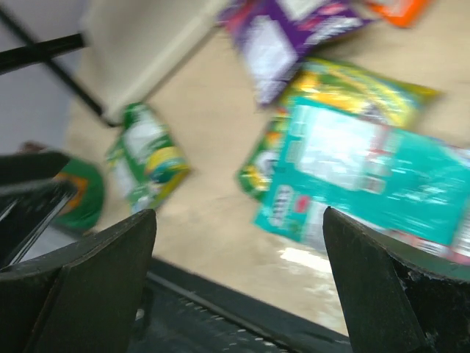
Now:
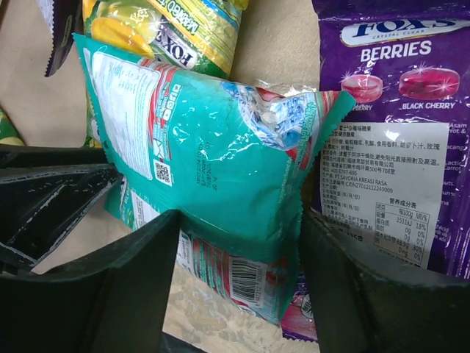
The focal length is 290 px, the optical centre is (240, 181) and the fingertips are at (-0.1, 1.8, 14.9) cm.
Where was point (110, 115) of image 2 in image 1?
[319, 147]
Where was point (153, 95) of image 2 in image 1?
[377, 137]
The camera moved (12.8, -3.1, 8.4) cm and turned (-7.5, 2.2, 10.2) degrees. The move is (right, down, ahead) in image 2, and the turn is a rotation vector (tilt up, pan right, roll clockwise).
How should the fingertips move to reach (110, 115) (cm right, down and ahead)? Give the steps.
Match in image 1: (319, 147)
Lens distortion: small
Without the rotation = (319, 147) rotated by (7.5, -2.2, -10.2) degrees = (298, 96)
Parallax in x = 298 - 110 = 188 px
Pixels from centre = 298 - 240 = 58 px
Depth = (focal length * move right - pixels from centre * move ahead) / parallax = (290 * 12.8 - 58 * 8.4) / 188 = (3712 - 487.2) / 188 = 3224.8 / 188 = 17.2 cm
Right of the camera = (x - centre x) * depth / focal length = (110 - 240) * 17.2 / 290 = -7.7 cm
Down from the camera = (y - centre y) * depth / focal length = (115 - 181) * 17.2 / 290 = -3.9 cm
From the fingertips = (right, down, depth) - fingertips = (-7.7, -3.9, 17.2) - (-0.1, 1.8, 14.9) = (-7.6, -5.7, 2.3) cm
Would closing now pinch that exact spot? no
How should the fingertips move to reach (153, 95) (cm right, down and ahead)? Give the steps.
Match in image 1: (377, 137)
Lens distortion: small
Without the rotation = (377, 137) rotated by (7.5, -2.2, -10.2) degrees = (355, 75)
Parallax in x = 355 - 153 = 202 px
Pixels from centre = 355 - 240 = 115 px
Depth = (focal length * move right - pixels from centre * move ahead) / parallax = (290 * 12.8 - 115 * 8.4) / 202 = (3712 - 966) / 202 = 2746 / 202 = 13.6 cm
Right of the camera = (x - centre x) * depth / focal length = (153 - 240) * 13.6 / 290 = -4.1 cm
Down from the camera = (y - centre y) * depth / focal length = (95 - 181) * 13.6 / 290 = -4.0 cm
From the fingertips = (right, down, depth) - fingertips = (-4.1, -4.0, 13.6) - (-0.1, 1.8, 14.9) = (-4.0, -5.8, -1.3) cm
Would closing now pinch that exact spot? no
